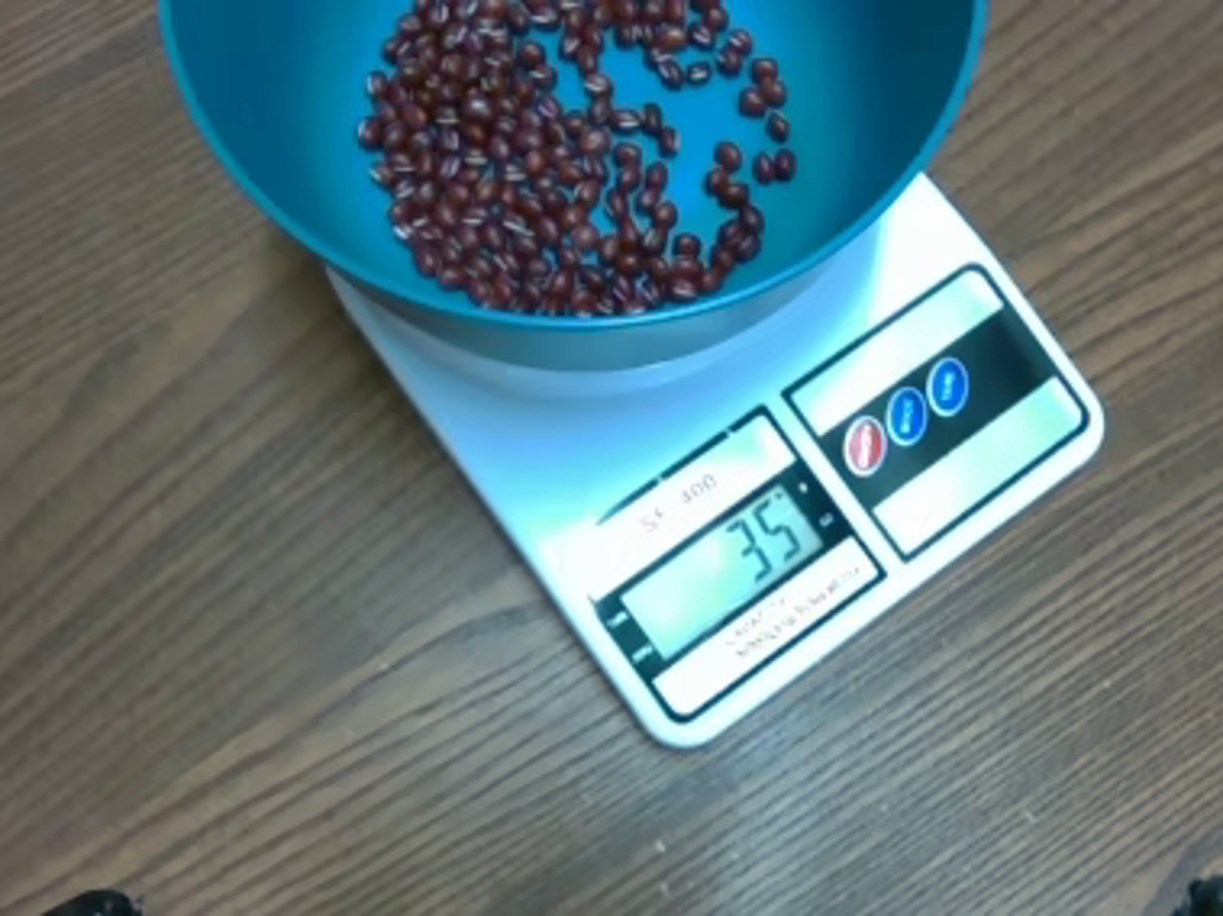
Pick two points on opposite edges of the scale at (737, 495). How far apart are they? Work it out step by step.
Real size ≈ 15.0 cm
Opposite edges: (503, 524), (951, 208)
Size in the image = √((951 - 503)² + (524 - 208)²) = 548 px
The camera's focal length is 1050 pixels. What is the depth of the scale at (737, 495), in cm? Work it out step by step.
Distance = focal length × real size / size in the image = 1050 × 15.0 / 548 = 28.7 cm
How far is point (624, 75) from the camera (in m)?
0.27
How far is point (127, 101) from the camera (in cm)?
31.4
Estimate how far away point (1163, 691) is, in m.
0.28
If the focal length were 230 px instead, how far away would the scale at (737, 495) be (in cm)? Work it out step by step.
Distance = focal length × real size / size in the image = 230 × 15.0 / 548 = 6.3 cm
